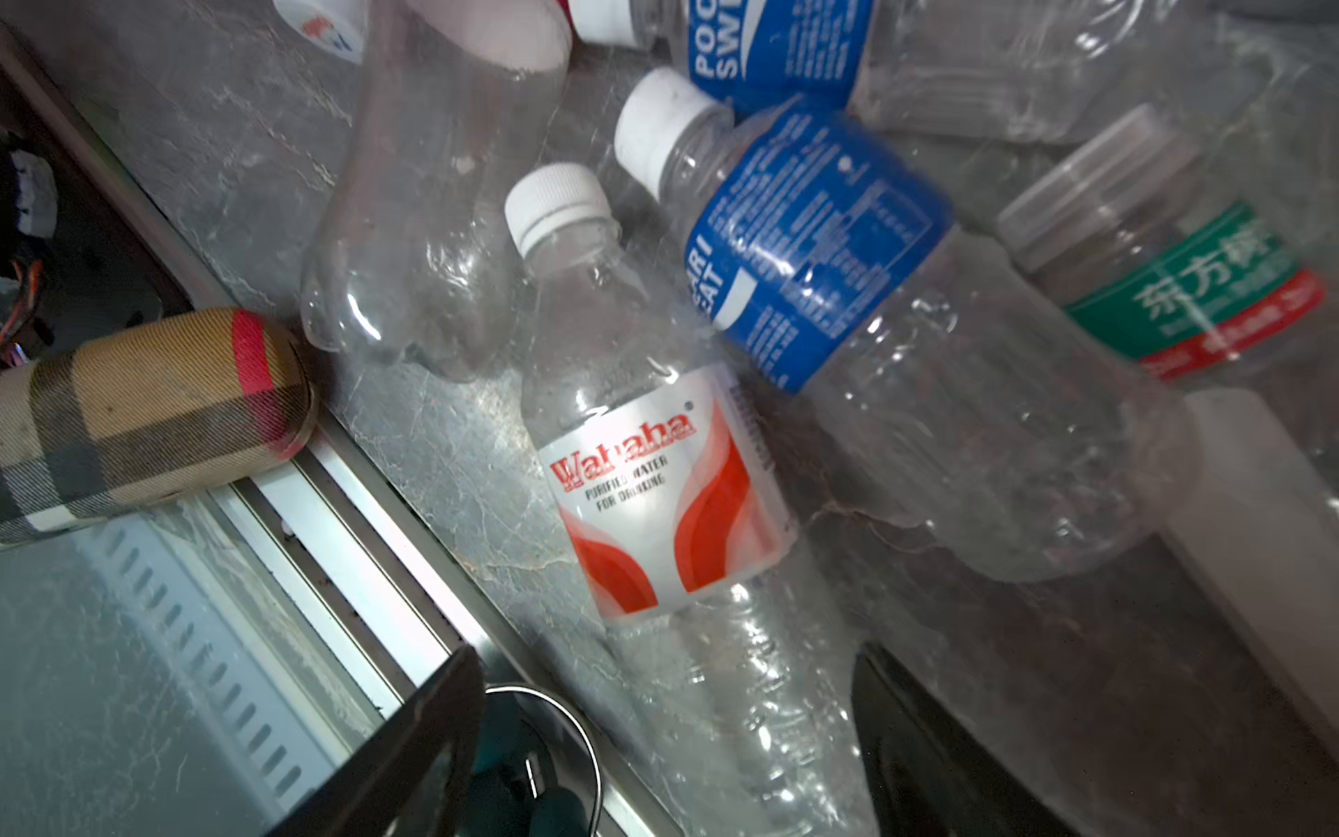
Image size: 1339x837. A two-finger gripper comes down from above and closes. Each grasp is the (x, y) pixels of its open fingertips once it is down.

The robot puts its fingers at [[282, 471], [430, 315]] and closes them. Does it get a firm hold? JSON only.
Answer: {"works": false, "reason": "finger_hits_object"}

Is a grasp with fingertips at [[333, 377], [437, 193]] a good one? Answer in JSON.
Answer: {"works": true}

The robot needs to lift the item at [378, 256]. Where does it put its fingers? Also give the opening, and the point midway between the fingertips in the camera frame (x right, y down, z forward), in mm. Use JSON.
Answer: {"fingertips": [[304, 354], [457, 196]], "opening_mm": 79, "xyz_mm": [-102, -44, 169]}

